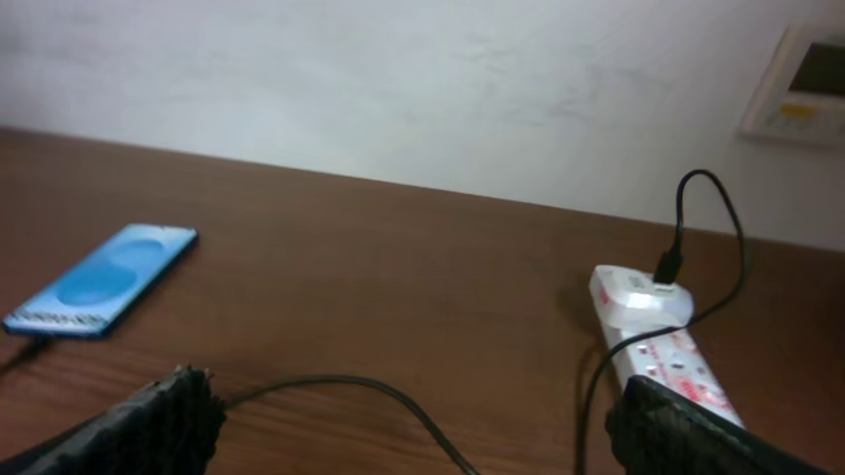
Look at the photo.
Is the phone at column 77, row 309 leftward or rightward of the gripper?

Left.

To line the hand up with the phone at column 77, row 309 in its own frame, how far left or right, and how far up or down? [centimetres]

Left by 26.4 centimetres, down by 11.6 centimetres.

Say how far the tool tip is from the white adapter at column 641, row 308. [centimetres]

About 30.0 centimetres.

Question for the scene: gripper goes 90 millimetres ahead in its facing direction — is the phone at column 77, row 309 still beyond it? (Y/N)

Y.

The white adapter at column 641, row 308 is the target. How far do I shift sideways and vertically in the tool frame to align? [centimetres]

Right by 17.4 centimetres, down by 12.1 centimetres.

